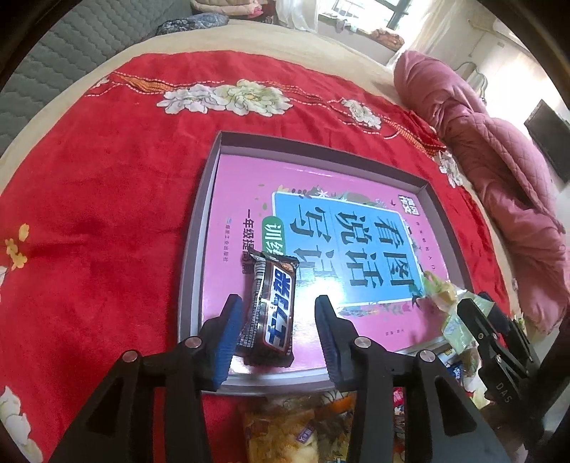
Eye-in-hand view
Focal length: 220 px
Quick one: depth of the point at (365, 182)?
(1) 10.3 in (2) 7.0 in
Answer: (1)
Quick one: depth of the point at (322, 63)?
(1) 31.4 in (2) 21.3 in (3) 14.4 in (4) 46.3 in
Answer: (2)
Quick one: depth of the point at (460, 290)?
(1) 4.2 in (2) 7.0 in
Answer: (2)
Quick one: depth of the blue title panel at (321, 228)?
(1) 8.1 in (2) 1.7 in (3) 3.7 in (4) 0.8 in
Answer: (1)
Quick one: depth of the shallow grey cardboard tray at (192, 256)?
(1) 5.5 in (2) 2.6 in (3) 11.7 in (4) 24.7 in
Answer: (1)
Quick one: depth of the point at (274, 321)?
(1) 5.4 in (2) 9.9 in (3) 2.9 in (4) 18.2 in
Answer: (1)
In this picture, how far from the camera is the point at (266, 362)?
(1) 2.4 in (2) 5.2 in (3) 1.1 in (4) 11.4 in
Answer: (2)
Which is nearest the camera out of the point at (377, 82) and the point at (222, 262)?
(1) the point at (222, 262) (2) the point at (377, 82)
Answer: (1)
